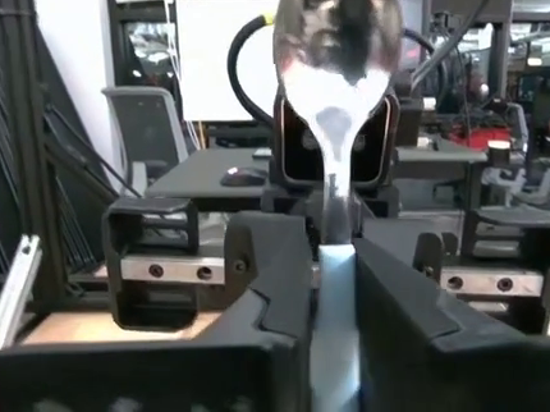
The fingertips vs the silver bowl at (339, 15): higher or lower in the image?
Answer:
Lower.
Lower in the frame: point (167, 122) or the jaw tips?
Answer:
The jaw tips.
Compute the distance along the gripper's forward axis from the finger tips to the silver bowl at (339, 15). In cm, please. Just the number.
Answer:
1.5
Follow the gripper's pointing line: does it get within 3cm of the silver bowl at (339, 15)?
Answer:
No.
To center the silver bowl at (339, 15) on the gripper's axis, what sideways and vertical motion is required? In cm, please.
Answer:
0.1 left / 5.8 up
